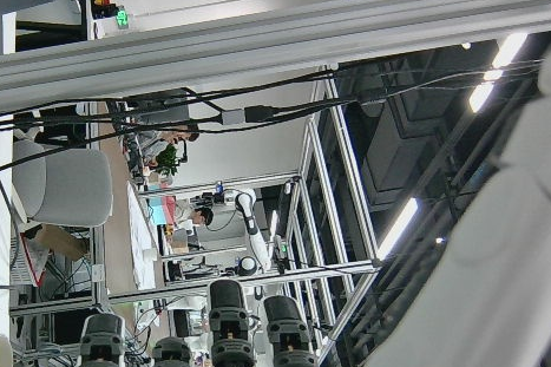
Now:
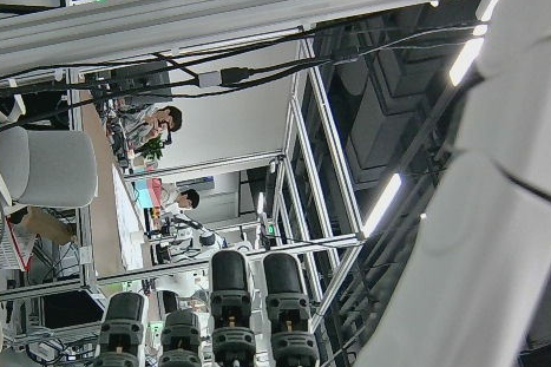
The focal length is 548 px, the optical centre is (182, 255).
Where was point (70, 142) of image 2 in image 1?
[86, 161]
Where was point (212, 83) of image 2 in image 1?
[237, 120]
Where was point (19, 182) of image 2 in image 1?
[35, 199]
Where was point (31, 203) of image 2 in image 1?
[45, 221]
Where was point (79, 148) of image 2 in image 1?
[95, 167]
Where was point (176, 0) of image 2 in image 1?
[201, 37]
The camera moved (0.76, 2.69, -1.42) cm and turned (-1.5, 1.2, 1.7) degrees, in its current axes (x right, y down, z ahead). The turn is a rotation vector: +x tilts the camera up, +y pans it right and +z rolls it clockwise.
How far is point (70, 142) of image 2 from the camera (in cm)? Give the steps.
Same point in image 1: (86, 161)
Lens distortion: small
With the camera's turn undone = (86, 161) rotated by (1.5, -1.2, -1.7) degrees = (71, 149)
Parallax in y = 149 - 142 = 7 px, too small to triangulate
Estimated depth ≈ 206.3 cm
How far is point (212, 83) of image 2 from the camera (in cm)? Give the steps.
Same point in image 1: (237, 120)
Lens distortion: small
With the camera's turn undone = (237, 120) rotated by (1.5, -1.2, -1.7) degrees = (222, 104)
Parallax in y = 104 - 83 = 21 px
Pixels from centre = 104 - 255 = -151 px
Depth = (focal length · move down - pixels from centre · move ahead) / parallax = (548 · 2.69 - (-151) · (-1.42)) / 21 = (1474.12 - 214.42) / 21 = 1259.7 / 21 = 60.0 cm
